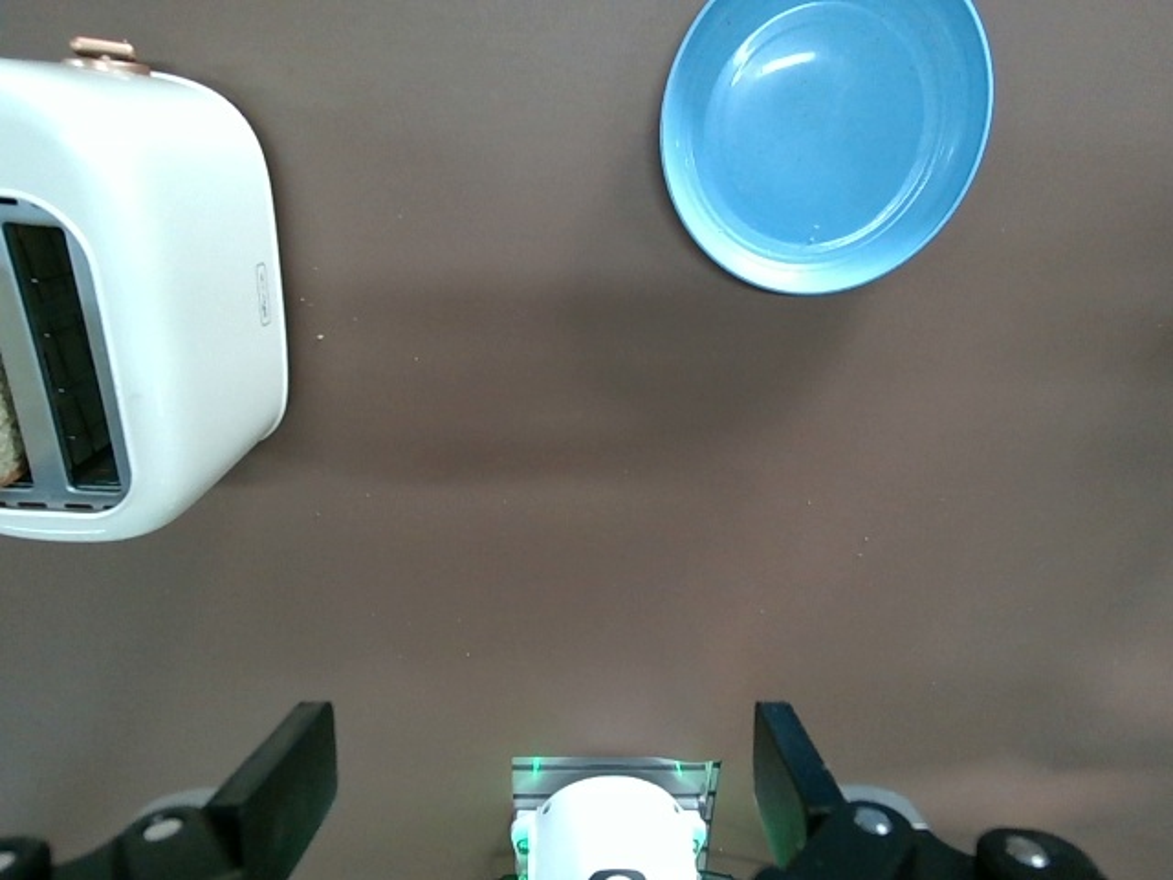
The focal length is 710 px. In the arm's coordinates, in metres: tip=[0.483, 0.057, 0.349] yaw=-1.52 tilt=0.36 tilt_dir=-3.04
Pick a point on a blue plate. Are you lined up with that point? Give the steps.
Blue plate: at (825, 138)
Where the gripper would land: (564, 313)
Offset right in the image ≈ 0.167 m
Offset up in the image ≈ 0.108 m
Image right, in the arm's axes = (cos(yaw), sin(yaw)) = (cos(-1.52), sin(-1.52)) = (0.051, -0.999)
Image up, in the arm's axes = (-sin(yaw), cos(yaw)) = (0.999, 0.051)
Move = offset right * image right + offset up * image up = 0.167 * (0.051, -0.999) + 0.108 * (0.999, 0.051) = (0.116, -0.161) m
New position = tip + move = (0.483, 0.057) + (0.116, -0.161) = (0.599, -0.104) m
Length of the move = sqrt(0.116^2 + (-0.161)^2) = 0.198 m
Lined up (within 0.02 m)? 0.198 >= 0.02, so no
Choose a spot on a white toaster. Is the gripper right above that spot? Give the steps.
White toaster: at (167, 237)
Where the gripper would land: (564, 313)
Offset right in the image ≈ -0.179 m
Offset up in the image ≈ 0.078 m
Image right, in the arm's axes = (cos(yaw), sin(yaw)) = (cos(-1.52), sin(-1.52)) = (0.051, -0.999)
Image up, in the arm's axes = (-sin(yaw), cos(yaw)) = (0.999, 0.051)
Move = offset right * image right + offset up * image up = -0.179 * (0.051, -0.999) + 0.078 * (0.999, 0.051) = (0.069, 0.183) m
New position = tip + move = (0.483, 0.057) + (0.069, 0.183) = (0.552, 0.240) m
Length of the move = sqrt(0.069^2 + 0.183^2) = 0.196 m
Lined up (within 0.02 m)? 0.196 >= 0.02, so no
